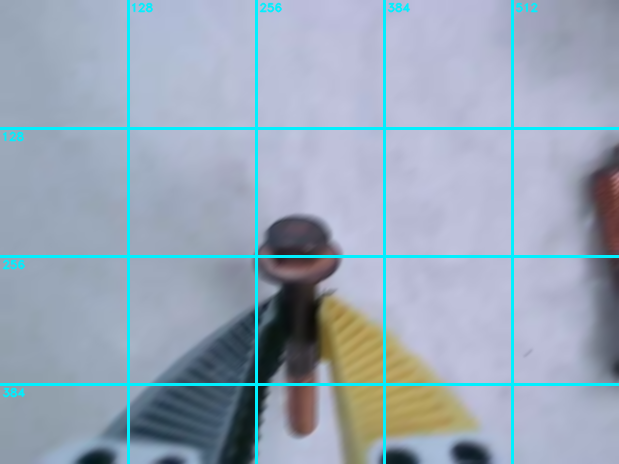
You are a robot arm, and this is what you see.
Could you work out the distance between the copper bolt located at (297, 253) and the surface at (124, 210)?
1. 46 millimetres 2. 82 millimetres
2.
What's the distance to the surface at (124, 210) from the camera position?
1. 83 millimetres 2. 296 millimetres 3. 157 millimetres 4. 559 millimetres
3.
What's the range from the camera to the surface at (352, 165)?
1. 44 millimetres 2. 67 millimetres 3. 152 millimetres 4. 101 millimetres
3.
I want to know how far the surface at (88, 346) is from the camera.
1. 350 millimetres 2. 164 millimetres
2.
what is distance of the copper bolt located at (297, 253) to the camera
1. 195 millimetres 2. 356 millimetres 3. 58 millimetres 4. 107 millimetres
4.
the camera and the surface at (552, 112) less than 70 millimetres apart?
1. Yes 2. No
2.
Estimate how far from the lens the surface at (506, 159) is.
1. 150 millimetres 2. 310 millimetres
1.
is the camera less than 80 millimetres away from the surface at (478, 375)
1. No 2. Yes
1.
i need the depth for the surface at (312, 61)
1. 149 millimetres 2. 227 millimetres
1.
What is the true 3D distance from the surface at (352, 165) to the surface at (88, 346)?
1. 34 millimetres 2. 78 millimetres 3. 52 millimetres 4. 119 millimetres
4.
